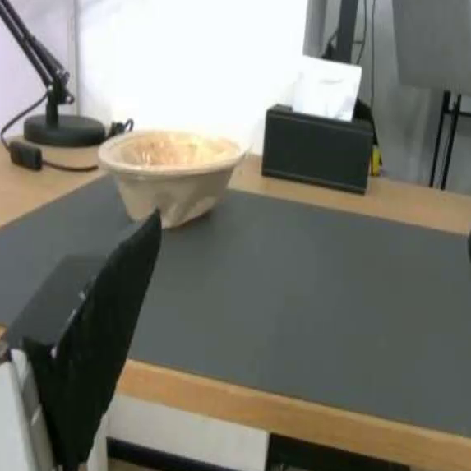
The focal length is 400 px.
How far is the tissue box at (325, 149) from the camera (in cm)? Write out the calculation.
Actual size ≈ 19.2 cm
Edge pixels: (265, 139), (370, 158)
Size in pixels = √((370 - 265)² + (158 - 139)²) = 107 px
Depth = focal length × actual size / size in pixels = 400 × 19.2 / 107 = 71.8 cm
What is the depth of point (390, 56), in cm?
289.1
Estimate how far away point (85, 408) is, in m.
0.087
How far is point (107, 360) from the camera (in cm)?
9.7
